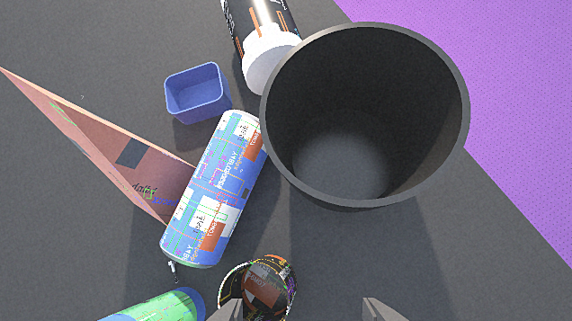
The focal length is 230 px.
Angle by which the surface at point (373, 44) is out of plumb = 1°
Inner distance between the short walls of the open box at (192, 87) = 6.1 cm
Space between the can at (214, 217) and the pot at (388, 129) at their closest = 1.1 cm
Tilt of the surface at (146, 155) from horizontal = 90°
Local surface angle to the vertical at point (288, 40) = 59°
